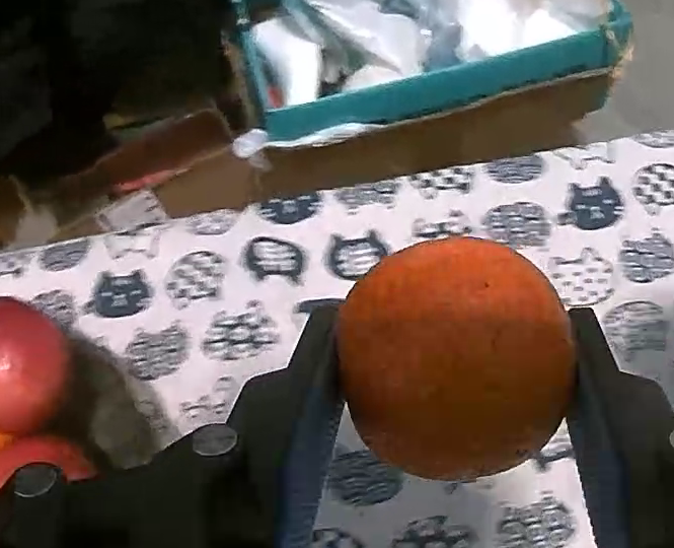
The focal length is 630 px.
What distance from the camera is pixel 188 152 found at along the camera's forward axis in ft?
2.493

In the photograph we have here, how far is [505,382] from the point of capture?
0.319 feet

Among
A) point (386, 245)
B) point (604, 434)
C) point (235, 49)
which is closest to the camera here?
point (604, 434)

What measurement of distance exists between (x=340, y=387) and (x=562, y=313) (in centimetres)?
4.2

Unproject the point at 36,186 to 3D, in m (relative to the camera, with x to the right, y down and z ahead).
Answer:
(-0.443, -0.108, 0.831)

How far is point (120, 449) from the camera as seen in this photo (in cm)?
31.8

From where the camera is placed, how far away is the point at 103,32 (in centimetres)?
58.3

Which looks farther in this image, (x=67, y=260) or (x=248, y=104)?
(x=248, y=104)

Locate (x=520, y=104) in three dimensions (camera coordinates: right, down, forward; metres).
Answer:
(0.167, -0.154, 0.537)

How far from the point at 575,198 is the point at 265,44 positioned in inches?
13.60

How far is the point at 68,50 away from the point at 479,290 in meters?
0.629

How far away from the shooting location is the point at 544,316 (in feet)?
0.331

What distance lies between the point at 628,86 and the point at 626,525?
104.1 centimetres

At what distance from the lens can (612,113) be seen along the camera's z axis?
2.997 ft

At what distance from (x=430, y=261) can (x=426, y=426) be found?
28mm

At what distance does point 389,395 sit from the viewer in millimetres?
101

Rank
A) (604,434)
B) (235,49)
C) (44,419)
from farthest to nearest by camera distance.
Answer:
(235,49) > (44,419) > (604,434)

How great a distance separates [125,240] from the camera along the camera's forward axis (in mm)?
395

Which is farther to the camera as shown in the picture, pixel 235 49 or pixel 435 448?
pixel 235 49

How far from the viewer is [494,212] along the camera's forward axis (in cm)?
37.4

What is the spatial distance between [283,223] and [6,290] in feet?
0.658

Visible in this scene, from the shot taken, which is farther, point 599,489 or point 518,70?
point 518,70

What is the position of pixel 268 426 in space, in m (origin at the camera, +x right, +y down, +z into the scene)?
(-0.011, 0.023, 0.090)
